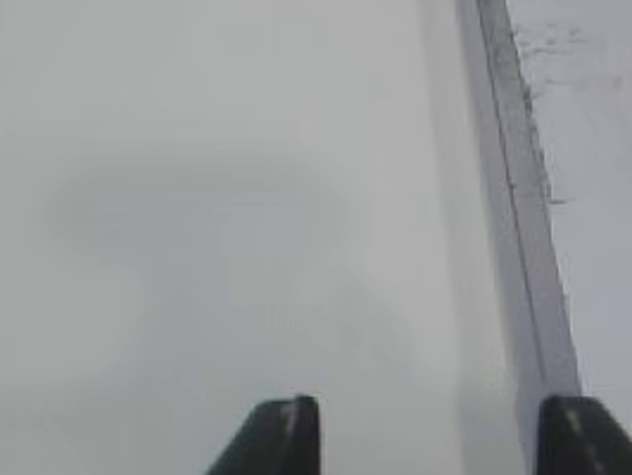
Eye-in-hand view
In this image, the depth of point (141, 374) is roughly 362 millimetres.
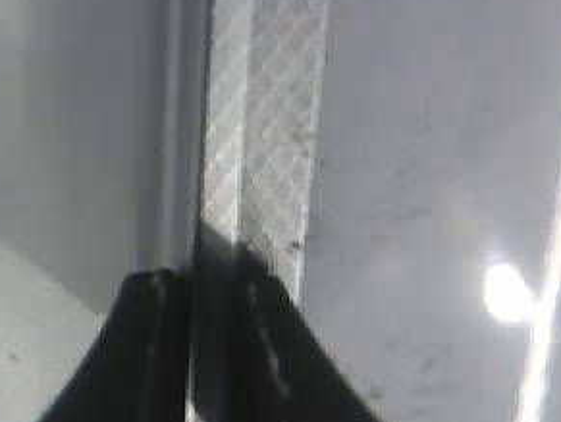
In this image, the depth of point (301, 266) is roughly 122 millimetres.
